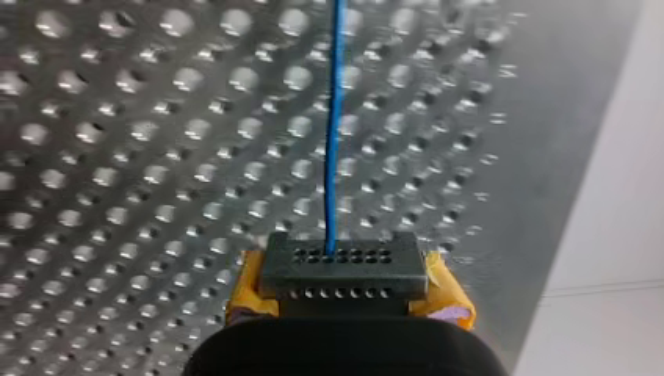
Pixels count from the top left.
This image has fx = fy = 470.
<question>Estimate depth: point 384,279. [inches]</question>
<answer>4.5 inches.</answer>
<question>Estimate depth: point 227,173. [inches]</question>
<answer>7.8 inches.</answer>
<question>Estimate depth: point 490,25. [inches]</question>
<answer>6.9 inches.</answer>
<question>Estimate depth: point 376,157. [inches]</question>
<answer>8.0 inches.</answer>
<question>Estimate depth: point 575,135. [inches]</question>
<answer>8.2 inches.</answer>
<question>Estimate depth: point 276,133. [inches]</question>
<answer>7.5 inches.</answer>
